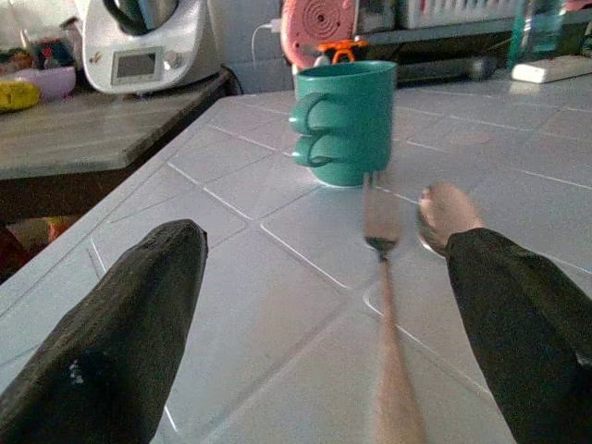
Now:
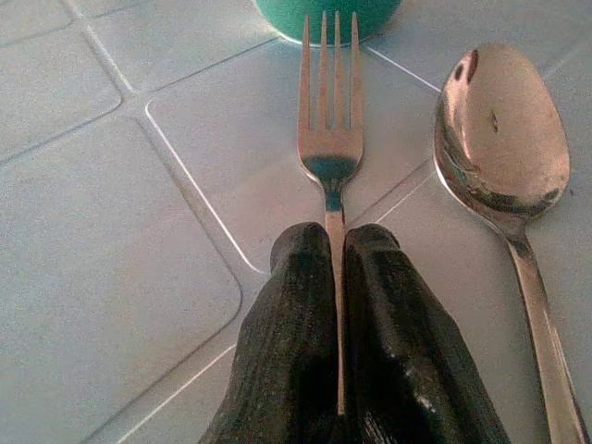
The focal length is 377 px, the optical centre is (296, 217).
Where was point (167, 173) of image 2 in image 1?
[286, 253]
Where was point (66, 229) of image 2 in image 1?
[243, 281]
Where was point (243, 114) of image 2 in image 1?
[315, 224]
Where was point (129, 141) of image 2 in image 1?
[258, 241]
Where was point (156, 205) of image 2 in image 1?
[286, 267]
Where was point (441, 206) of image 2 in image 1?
[430, 255]
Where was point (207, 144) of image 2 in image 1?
[301, 239]
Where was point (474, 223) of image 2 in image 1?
[448, 260]
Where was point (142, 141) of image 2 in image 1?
[265, 240]
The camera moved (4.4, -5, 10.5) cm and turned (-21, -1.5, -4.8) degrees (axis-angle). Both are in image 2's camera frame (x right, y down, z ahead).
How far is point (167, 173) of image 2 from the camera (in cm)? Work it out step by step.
In image 1: (286, 253)
Lens distortion: small
Without the rotation = (286, 253) rotated by (21, 1.5, 4.8) degrees = (299, 112)
Disparity in x = 299 − 167 = 132 px
Pixels from centre = 299 − 296 = 3 px
Depth = (focal length × move right − pixels from centre × move ahead) / disparity = (377 × 4.4 − 3 × 10.5) / 132 = (1658.8 − 31.5) / 132 = 1627.3 / 132 = 12.3 cm
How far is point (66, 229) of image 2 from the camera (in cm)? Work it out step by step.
In image 1: (243, 281)
Lens distortion: small
Without the rotation = (243, 281) rotated by (21, 1.5, 4.8) degrees = (253, 137)
Disparity in x = 253 − 66 = 187 px
Pixels from centre = 253 − 296 = -43 px
Depth = (focal length × move right − pixels from centre × move ahead) / disparity = (377 × 4.4 − (-43) × 10.5) / 187 = (1658.8 − (-451.5)) / 187 = 2110.3 / 187 = 11.3 cm
